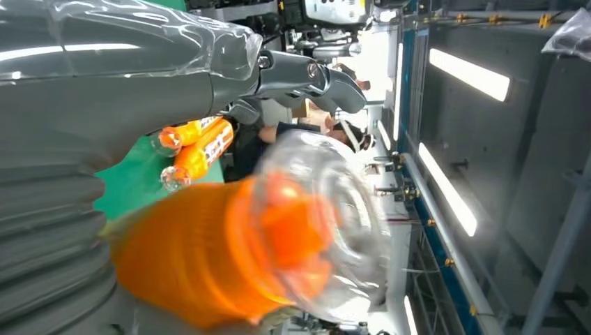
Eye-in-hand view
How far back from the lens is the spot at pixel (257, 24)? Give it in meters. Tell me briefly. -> About 1.47 metres from the camera.
